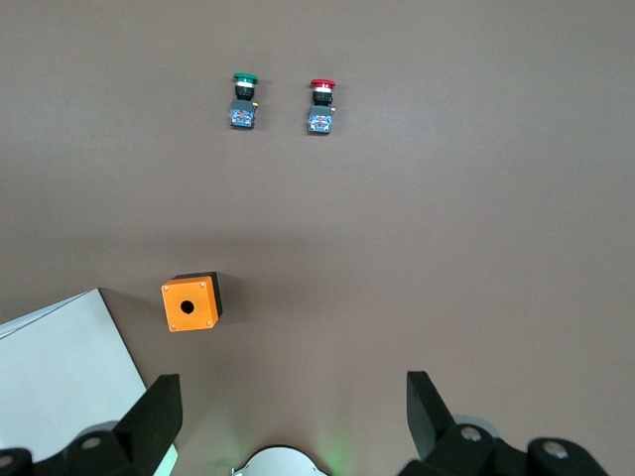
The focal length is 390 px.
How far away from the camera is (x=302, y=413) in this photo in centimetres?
70.8

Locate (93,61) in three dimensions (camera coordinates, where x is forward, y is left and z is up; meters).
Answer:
(0.599, 0.356, 0.280)

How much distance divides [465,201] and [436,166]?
0.078 metres

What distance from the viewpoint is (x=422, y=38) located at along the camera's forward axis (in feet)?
1.931

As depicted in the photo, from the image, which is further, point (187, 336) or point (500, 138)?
point (187, 336)

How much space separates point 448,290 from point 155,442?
1.980ft

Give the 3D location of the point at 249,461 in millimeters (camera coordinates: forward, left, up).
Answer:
(712, 131, -415)

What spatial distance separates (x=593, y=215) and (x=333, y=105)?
47.0 centimetres

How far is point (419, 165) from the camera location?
624mm

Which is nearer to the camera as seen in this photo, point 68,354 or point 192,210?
point 68,354

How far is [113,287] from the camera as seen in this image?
665 millimetres

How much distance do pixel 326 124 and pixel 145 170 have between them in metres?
0.308

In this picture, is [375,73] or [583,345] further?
[583,345]

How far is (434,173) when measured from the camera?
62.6 centimetres

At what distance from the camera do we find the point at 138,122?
2.021 ft

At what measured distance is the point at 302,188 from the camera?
0.633 m

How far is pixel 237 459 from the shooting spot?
0.728 meters

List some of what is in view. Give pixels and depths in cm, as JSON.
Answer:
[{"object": "orange box", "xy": [191, 304], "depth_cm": 61.5}, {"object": "red button", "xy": [319, 106], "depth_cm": 58.4}]
